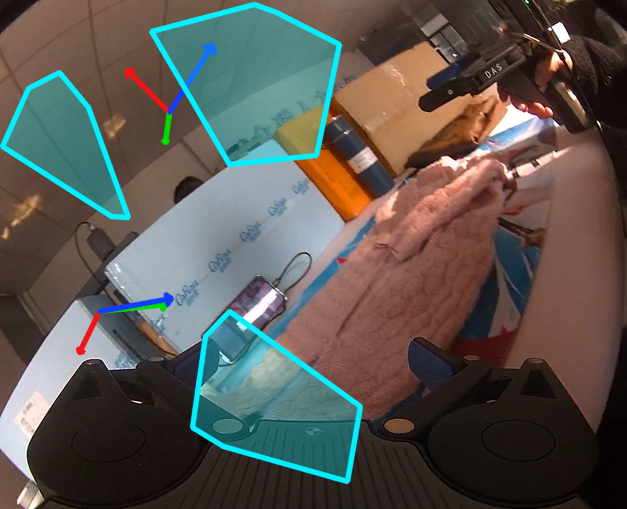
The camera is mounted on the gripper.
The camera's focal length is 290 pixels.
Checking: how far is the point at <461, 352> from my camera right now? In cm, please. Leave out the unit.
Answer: 17.0
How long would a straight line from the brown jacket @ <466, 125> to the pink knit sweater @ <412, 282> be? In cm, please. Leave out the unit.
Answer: 43.9
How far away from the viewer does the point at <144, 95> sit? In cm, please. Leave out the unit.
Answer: 219.8
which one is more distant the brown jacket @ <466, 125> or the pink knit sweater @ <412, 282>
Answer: brown jacket
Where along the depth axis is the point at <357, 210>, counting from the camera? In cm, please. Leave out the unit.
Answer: 70.3
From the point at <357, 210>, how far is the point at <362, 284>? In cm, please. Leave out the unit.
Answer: 39.5
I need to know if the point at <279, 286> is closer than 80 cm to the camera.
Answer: Yes.
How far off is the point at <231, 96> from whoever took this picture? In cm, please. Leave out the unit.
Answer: 378.2
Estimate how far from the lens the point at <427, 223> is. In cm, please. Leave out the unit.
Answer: 30.2
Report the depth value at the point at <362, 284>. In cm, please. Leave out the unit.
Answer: 34.6
